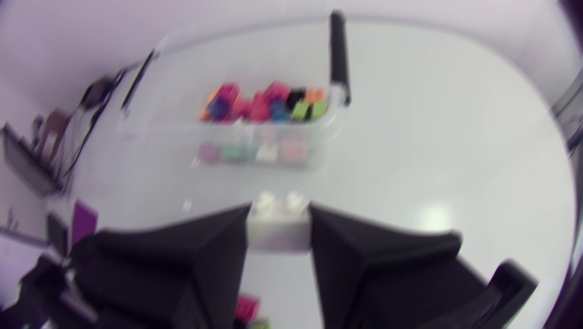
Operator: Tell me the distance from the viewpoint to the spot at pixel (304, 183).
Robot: About 31.5cm.
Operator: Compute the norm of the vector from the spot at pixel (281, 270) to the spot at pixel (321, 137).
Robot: About 22.1cm.
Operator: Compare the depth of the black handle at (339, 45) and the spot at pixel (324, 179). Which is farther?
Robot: The spot at pixel (324, 179).
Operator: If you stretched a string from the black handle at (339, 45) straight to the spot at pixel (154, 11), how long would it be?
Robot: About 58.9cm.
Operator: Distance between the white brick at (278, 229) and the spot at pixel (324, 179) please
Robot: About 22.0cm.
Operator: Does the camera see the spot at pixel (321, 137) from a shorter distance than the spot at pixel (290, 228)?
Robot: No.
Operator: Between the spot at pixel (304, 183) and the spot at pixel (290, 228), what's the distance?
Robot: About 21.8cm.
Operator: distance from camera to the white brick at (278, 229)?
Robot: About 9.8cm.
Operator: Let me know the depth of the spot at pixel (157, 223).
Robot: About 34.8cm.
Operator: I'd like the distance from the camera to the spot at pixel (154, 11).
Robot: About 38.4cm.
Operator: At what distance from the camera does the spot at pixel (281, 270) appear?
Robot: About 28.0cm.
